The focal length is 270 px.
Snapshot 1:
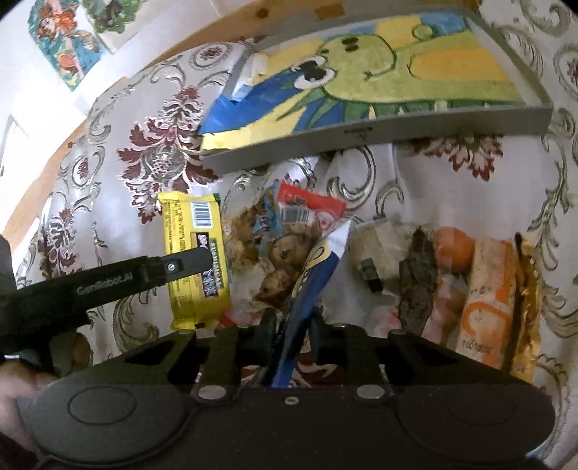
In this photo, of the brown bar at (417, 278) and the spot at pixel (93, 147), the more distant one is the spot at pixel (93, 147).
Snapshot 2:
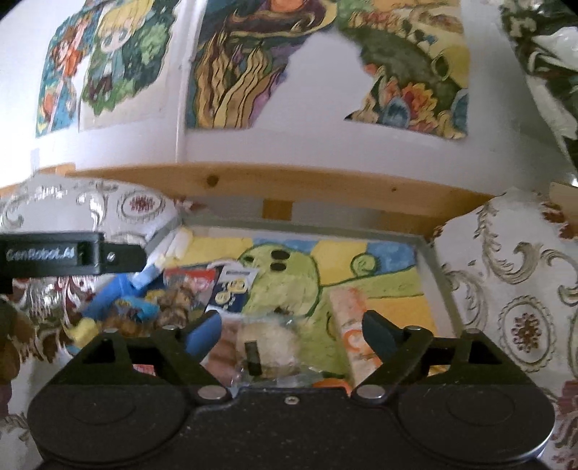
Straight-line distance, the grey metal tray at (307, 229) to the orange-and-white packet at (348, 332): 18.7 cm.
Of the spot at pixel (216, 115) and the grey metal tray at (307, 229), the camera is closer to the grey metal tray at (307, 229).
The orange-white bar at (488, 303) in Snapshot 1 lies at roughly 13.1 cm from the camera.
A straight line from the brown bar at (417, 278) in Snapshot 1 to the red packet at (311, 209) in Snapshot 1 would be 10.3 cm long.
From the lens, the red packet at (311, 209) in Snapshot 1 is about 22.4 cm away.
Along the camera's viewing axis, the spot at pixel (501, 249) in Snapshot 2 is 25.5 cm out.
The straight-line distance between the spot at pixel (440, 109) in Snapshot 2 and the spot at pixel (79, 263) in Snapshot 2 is 54.7 cm.
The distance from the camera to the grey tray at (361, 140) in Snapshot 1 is 21.5 cm.
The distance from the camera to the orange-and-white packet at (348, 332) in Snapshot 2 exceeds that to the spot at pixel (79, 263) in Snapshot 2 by 10.2 cm.
